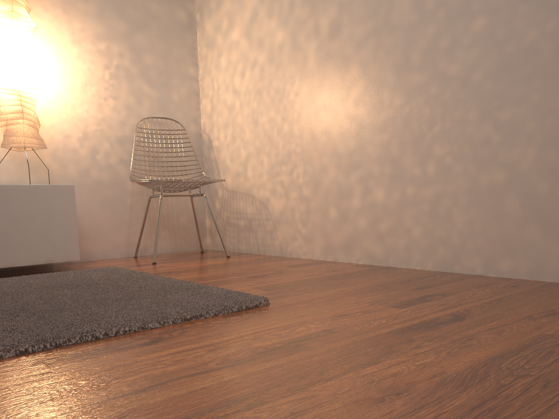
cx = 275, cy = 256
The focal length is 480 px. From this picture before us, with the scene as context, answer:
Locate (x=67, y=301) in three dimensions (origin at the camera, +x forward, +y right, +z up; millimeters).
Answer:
(1528, -661, -145)

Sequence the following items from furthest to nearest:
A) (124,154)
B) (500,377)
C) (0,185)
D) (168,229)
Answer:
(168,229) → (124,154) → (0,185) → (500,377)

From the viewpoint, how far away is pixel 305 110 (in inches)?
102

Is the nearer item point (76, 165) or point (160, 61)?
point (76, 165)

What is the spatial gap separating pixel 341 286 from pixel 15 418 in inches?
48.3

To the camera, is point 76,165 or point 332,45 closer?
point 332,45

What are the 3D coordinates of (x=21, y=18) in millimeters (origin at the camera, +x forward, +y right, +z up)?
(2426, -1283, 1196)

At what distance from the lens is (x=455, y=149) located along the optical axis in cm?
193

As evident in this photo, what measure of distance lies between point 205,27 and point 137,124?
2.77 ft

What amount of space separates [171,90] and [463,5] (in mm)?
1998

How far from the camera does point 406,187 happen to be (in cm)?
213

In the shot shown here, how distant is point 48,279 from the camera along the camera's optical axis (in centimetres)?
206

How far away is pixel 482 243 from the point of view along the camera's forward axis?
1884 mm

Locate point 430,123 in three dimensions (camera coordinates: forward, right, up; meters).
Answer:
(2.01, 0.65, 0.56)

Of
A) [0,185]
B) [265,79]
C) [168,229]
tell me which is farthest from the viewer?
[168,229]

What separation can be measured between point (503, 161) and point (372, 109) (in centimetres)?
68

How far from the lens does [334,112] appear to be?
2.42m

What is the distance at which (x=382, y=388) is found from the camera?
78 centimetres

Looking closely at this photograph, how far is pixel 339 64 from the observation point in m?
2.37

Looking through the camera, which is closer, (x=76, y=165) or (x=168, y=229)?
(x=76, y=165)

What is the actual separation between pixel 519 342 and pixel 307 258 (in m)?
1.71

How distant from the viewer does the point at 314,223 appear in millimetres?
2611

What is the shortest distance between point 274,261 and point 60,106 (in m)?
1.55
